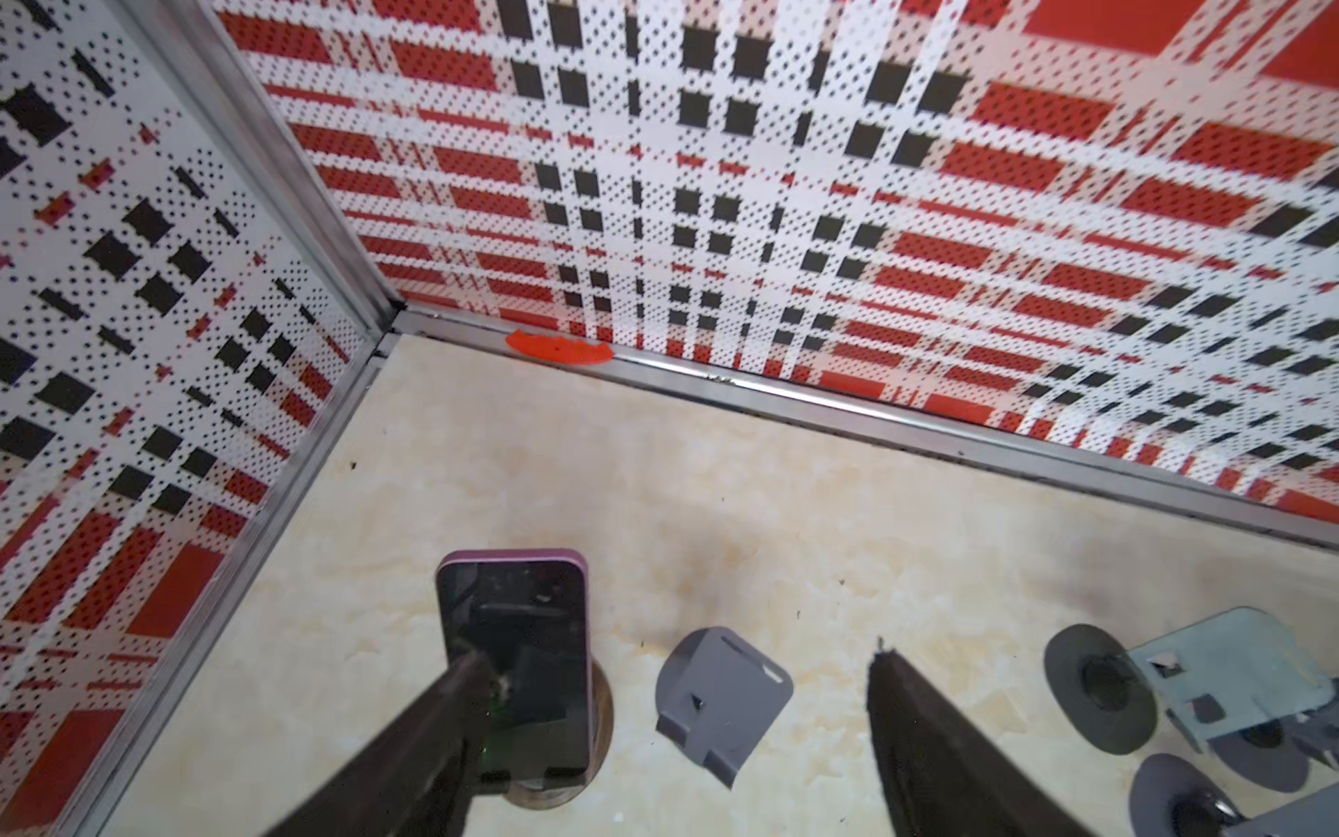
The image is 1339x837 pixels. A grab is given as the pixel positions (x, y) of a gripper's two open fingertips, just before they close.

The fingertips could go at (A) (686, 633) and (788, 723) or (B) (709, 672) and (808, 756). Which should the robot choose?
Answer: A

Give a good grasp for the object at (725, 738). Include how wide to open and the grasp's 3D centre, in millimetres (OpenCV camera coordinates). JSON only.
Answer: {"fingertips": [[674, 645], [782, 743]], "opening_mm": 83, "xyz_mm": [30, 163, 295]}

